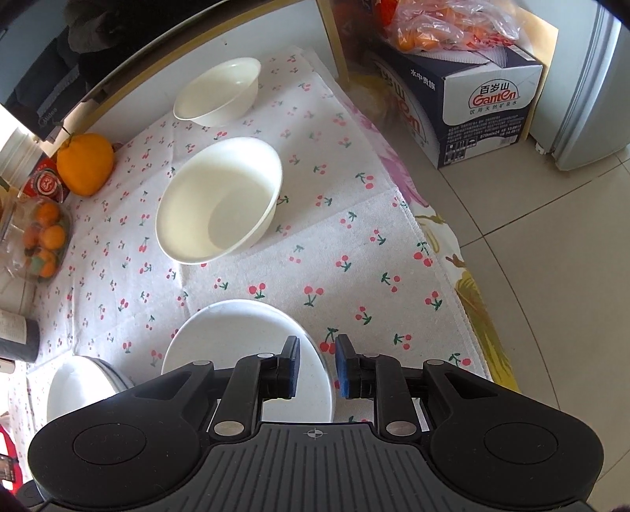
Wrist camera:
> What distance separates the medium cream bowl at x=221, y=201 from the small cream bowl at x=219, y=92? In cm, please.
17.4 centimetres
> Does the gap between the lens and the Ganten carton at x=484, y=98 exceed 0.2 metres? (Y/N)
Y
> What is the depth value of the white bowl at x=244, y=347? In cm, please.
16.5 centimetres
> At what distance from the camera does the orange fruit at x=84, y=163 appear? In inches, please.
11.4 inches
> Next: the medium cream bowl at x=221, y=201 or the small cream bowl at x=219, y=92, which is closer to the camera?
the medium cream bowl
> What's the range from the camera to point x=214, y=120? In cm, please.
28.1 centimetres
